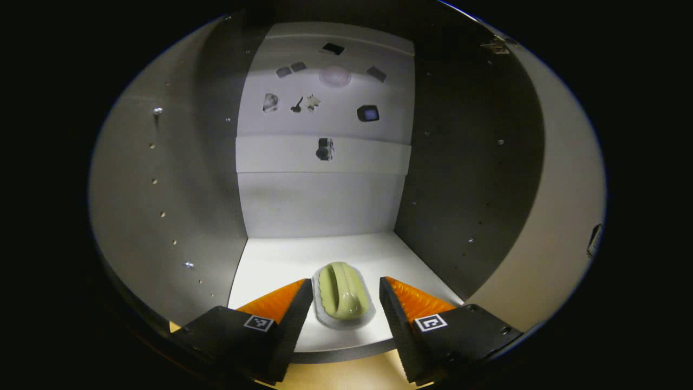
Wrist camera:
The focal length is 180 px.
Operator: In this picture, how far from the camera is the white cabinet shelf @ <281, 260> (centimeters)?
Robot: 29.4 cm
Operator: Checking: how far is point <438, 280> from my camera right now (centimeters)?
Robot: 25.3 cm
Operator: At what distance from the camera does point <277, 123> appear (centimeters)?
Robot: 26.6 cm
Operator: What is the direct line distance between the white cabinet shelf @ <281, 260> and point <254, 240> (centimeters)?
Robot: 9.7 cm
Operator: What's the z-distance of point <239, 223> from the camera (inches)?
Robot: 11.5 in
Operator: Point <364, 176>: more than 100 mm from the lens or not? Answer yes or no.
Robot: yes
